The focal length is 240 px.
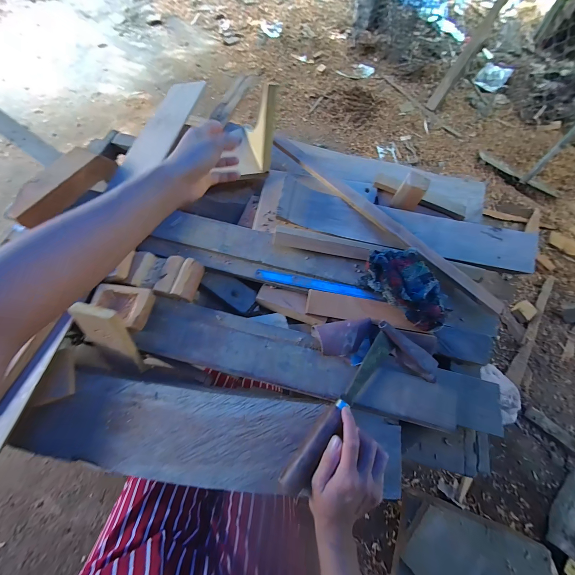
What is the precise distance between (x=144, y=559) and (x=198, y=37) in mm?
2812

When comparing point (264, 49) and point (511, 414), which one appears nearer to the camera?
point (511, 414)

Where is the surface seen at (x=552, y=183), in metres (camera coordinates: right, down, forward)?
(1.644, -0.647, 1.516)

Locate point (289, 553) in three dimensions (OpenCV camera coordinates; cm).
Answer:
(0.2, 40.4, 37.1)

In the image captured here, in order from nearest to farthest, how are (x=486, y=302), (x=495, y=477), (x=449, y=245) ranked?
1. (x=486, y=302)
2. (x=449, y=245)
3. (x=495, y=477)

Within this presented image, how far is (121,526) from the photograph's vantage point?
14.04 inches

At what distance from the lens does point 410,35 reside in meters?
1.796

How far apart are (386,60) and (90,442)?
260.4 cm

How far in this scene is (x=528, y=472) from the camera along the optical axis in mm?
965

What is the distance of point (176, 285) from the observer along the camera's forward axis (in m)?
0.418

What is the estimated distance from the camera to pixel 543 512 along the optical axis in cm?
91.4

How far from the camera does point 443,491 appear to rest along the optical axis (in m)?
0.915

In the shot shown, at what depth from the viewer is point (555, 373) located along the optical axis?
1088 millimetres

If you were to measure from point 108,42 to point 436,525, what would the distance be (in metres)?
3.277

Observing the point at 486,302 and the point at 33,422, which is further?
the point at 486,302

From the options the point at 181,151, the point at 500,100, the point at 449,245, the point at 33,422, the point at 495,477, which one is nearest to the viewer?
the point at 181,151

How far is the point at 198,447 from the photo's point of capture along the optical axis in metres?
0.352

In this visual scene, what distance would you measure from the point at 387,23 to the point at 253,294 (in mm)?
2499

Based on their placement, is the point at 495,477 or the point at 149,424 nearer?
the point at 149,424

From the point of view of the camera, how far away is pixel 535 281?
1.229m

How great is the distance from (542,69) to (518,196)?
1202mm

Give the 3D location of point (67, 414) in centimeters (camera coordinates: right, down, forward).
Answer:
(-32.2, 18.6, 35.8)

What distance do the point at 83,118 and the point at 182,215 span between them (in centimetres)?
170.0
